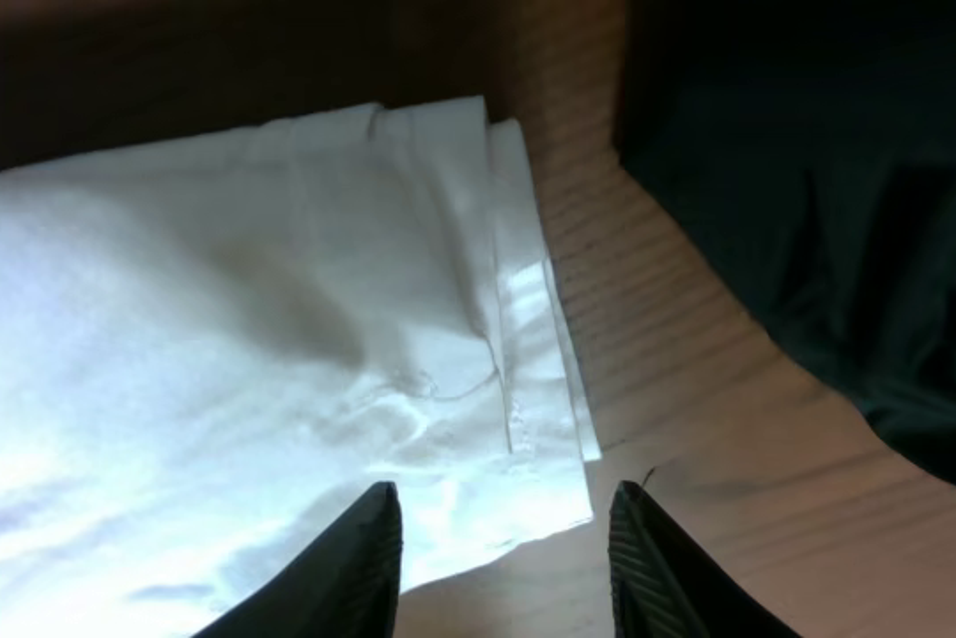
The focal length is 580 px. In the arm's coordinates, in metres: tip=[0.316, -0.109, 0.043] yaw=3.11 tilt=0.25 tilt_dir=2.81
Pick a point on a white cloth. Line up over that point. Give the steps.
White cloth: pixel (289, 247)
Where the gripper would land: (452, 350)
Error right in the picture ≈ -0.031 m
Error up in the picture ≈ 0.036 m
Picture right, in the arm's axes = (cos(yaw), sin(yaw)) = (cos(3.11), sin(3.11)) = (-1.000, 0.032)
Picture up, in the arm's axes = (-sin(yaw), cos(yaw)) = (-0.032, -1.000)
Move = error right · picture right + error up · picture up = -0.031 · (-1.000, 0.032) + 0.036 · (-0.032, -1.000) = (0.030, -0.037) m
Goal = tip + move = (0.316, -0.109) + (0.030, -0.037) = (0.346, -0.146) m
Distance to move = √(0.030² + (-0.037)²) = 0.048 m
Lined up before the move (within 0.02 m)? 0.048 ≥ 0.02, so no
